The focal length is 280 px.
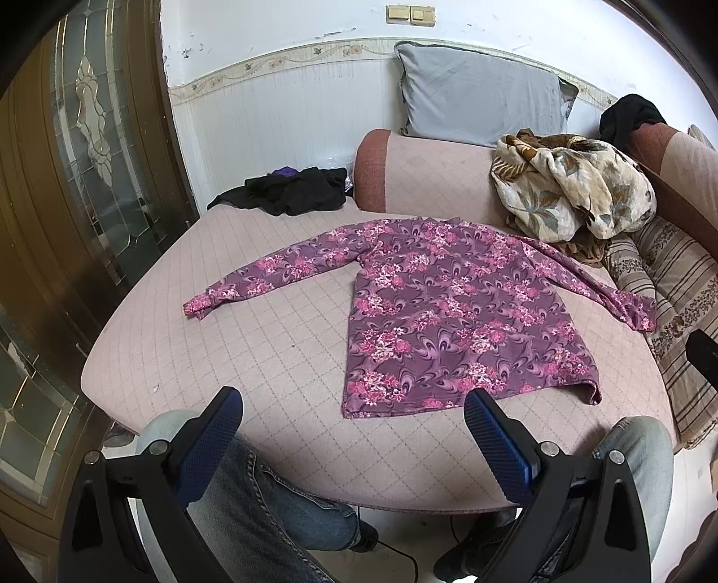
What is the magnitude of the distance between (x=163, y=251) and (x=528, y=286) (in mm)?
1343

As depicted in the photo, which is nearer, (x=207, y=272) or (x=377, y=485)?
(x=377, y=485)

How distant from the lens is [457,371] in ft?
1.193

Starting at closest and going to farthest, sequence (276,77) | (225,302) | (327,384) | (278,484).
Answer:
(278,484), (327,384), (225,302), (276,77)

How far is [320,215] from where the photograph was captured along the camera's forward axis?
773mm

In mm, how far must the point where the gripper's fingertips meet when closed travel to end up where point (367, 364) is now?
254

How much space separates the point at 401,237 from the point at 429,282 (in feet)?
0.436

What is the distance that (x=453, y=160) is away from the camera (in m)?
0.717

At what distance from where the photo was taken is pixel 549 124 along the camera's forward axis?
626 mm

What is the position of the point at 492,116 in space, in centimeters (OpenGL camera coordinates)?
(45.8, 63.1, -67.0)

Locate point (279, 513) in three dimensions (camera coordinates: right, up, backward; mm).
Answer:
(-89, -247, -250)

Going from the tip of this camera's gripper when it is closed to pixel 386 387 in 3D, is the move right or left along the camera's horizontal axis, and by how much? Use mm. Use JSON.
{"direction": "right", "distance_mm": 43}

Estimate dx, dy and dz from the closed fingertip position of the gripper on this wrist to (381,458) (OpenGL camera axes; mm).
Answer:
(33, -153, -170)

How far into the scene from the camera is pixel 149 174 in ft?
2.792

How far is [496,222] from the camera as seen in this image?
2.446 feet

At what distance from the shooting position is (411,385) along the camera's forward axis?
0.358m

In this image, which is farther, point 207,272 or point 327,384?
point 207,272

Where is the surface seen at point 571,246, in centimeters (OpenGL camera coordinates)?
(59.8, 16.4, -57.3)

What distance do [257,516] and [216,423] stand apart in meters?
0.212

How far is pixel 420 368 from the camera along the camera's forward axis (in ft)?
1.236

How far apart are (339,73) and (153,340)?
106.0cm

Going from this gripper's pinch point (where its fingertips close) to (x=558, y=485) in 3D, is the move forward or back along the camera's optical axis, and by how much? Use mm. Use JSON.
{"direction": "back", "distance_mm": 84}

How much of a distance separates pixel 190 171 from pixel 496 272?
137.0cm

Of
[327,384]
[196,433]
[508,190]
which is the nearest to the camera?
[196,433]

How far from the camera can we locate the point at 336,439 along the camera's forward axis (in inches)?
12.61

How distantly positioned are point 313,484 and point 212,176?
1385 millimetres

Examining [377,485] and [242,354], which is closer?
[377,485]
